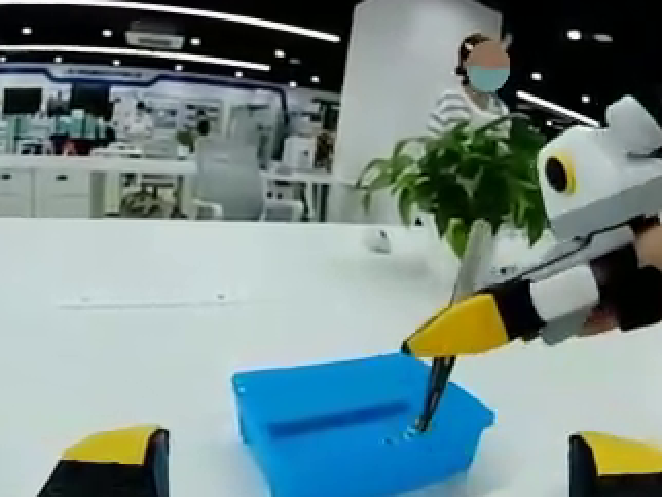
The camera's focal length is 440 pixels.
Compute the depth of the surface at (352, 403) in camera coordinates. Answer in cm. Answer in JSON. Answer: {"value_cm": 36.3}
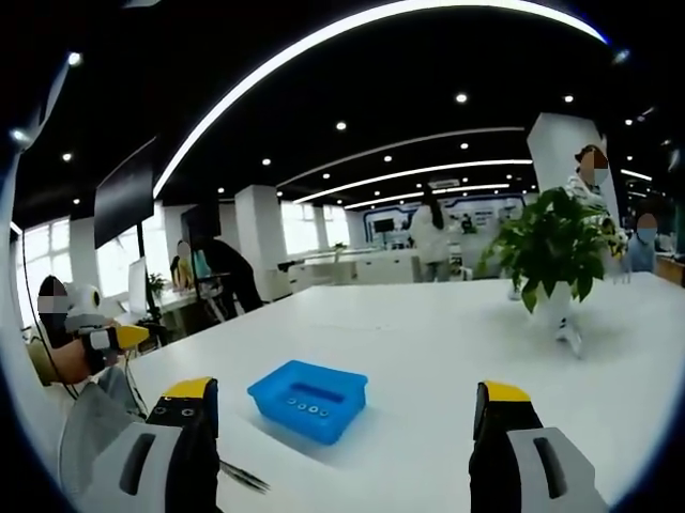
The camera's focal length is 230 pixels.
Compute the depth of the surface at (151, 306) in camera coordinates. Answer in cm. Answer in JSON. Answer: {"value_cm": 76.1}
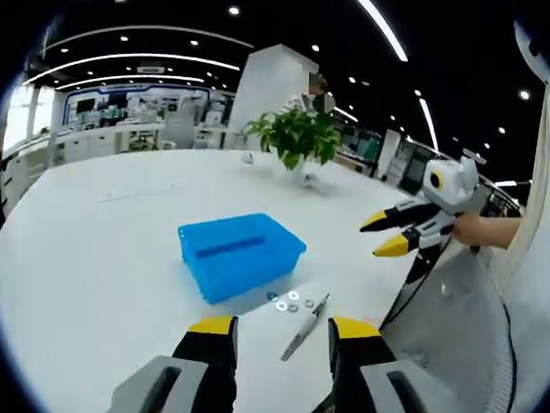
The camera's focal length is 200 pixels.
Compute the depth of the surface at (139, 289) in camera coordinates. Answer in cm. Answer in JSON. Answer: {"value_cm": 20.2}
